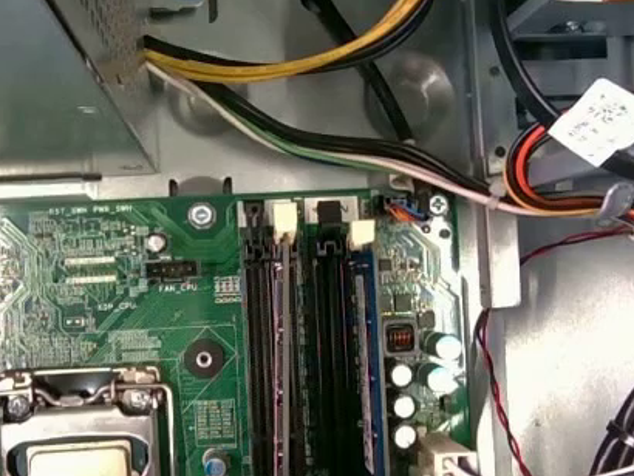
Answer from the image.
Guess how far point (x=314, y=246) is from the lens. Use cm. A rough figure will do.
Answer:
18 centimetres
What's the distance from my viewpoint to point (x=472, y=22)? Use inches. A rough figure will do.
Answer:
8 inches
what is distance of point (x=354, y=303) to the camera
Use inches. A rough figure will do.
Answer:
7 inches
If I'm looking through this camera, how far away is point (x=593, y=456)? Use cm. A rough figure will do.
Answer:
22 centimetres
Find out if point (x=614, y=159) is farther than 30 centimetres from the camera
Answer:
No
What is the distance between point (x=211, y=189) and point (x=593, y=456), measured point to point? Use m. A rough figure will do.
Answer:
0.16 metres
